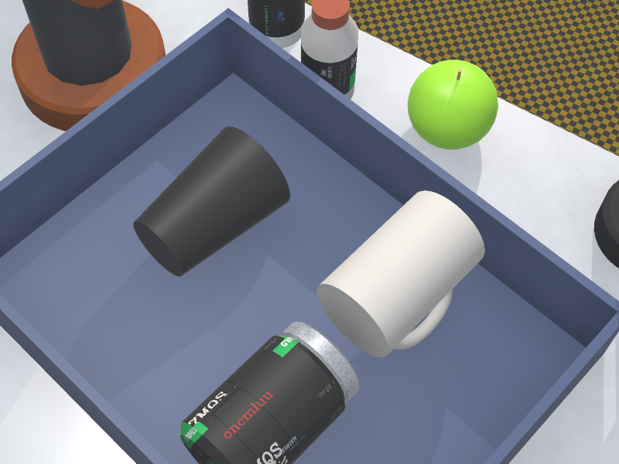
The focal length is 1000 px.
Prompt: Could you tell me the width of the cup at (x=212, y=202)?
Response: 6.5 cm

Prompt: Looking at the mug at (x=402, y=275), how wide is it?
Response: 12.1 cm

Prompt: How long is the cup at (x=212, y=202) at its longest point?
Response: 11.8 cm

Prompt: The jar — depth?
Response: 65.9 cm

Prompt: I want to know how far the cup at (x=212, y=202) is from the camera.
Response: 74.1 cm

